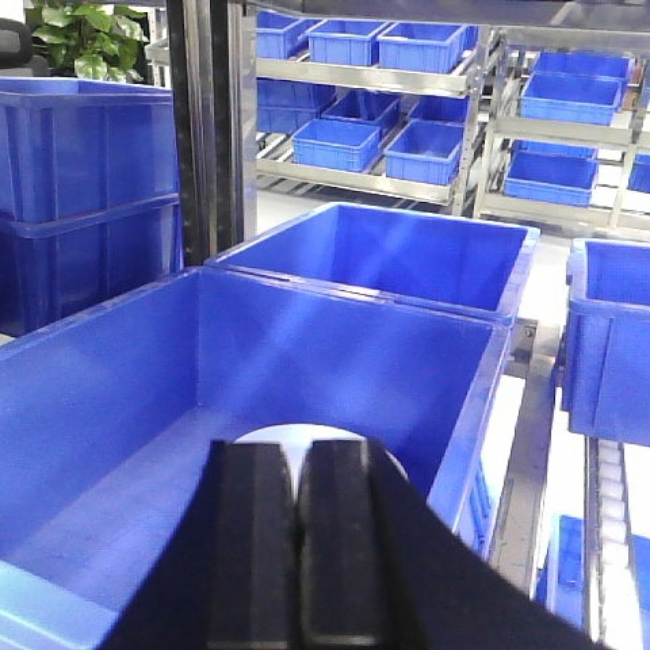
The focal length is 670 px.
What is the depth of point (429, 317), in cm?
63.0
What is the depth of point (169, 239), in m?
1.045
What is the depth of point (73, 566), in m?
0.527
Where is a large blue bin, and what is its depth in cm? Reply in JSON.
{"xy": [463, 267], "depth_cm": 104.6}
